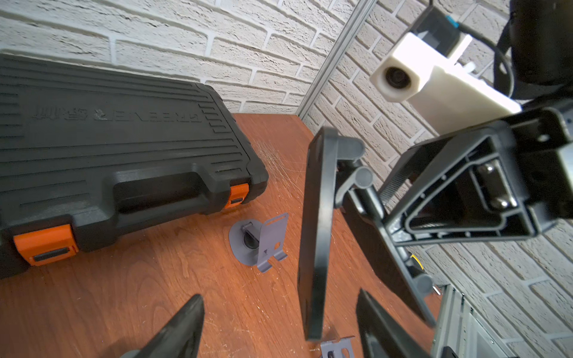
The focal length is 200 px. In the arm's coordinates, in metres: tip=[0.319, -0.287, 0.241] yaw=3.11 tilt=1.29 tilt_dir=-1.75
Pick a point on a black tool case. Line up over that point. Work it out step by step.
Black tool case: at (126, 152)
Where the gripper would land: below the picture
Gap right in the picture ≈ -0.160 m
Gap up in the picture ≈ 0.188 m
Picture right, in the arm's axes = (cos(yaw), sin(yaw)) = (cos(3.11), sin(3.11)) = (-1.000, 0.032)
Picture up, in the arm's axes = (-sin(yaw), cos(yaw)) = (-0.032, -1.000)
Move = gap right × picture right + gap up × picture up = -0.160 × (-1.000, 0.032) + 0.188 × (-0.032, -1.000) = (0.154, -0.193) m
New position = tip + move = (0.319, -0.287) + (0.154, -0.193) = (0.473, -0.480) m
Length of the move = √(0.154² + (-0.193)²) = 0.247 m
Lined up before the move (within 0.02 m)? 0.247 ≥ 0.02, so no
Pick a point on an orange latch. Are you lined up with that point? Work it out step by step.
Orange latch: at (44, 246)
Where the gripper would land: below the picture
Gap right in the picture ≈ -0.173 m
Gap up in the picture ≈ 0.068 m
Picture right, in the arm's axes = (cos(yaw), sin(yaw)) = (cos(3.11), sin(3.11)) = (-1.000, 0.032)
Picture up, in the arm's axes = (-sin(yaw), cos(yaw)) = (-0.032, -1.000)
Move = gap right × picture right + gap up × picture up = -0.173 × (-1.000, 0.032) + 0.068 × (-0.032, -1.000) = (0.171, -0.074) m
New position = tip + move = (0.319, -0.287) + (0.171, -0.074) = (0.490, -0.361) m
Length of the move = √(0.171² + (-0.074)²) = 0.186 m
Lined up (within 0.02 m)? 0.186 ≥ 0.02, so no
